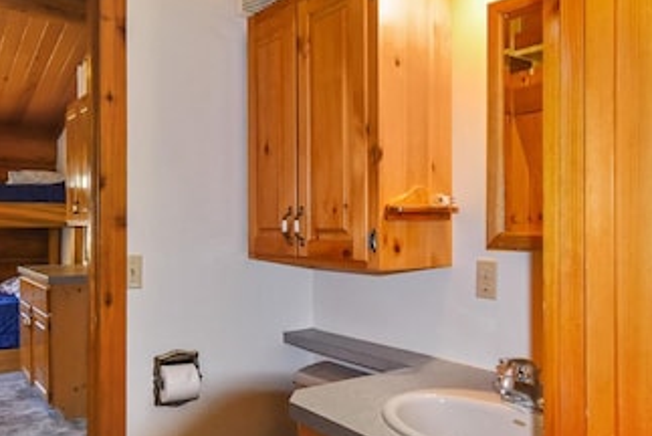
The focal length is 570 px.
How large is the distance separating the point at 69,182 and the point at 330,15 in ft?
7.21

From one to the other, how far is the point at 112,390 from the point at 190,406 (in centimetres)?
33

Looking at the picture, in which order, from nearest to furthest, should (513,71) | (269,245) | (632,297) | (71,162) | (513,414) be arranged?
(632,297), (513,414), (513,71), (269,245), (71,162)

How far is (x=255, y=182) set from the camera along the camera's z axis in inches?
86.8

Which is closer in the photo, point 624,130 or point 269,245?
point 624,130

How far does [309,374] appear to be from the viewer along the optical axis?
86.8 inches

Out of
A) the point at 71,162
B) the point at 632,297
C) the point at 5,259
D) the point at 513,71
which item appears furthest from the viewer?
the point at 5,259

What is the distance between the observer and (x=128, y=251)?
6.39 ft

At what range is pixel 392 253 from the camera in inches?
68.3

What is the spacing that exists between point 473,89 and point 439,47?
17 centimetres

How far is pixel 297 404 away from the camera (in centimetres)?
133

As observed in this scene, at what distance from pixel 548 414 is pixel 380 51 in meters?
1.18

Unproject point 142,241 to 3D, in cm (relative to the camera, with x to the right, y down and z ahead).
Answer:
(-66, 8, 199)

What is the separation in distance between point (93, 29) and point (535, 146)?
1.47 meters

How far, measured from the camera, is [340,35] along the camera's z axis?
1.83 meters

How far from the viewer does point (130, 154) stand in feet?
6.43

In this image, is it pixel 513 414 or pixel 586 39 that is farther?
pixel 513 414

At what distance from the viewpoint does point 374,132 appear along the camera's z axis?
1.72 m

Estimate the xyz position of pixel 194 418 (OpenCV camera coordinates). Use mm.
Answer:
(-501, 759, 2105)

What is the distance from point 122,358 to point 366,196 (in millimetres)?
998

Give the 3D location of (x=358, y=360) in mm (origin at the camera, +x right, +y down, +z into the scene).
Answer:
(107, 517, 2076)

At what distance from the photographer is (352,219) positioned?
1788 millimetres

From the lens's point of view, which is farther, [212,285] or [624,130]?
[212,285]
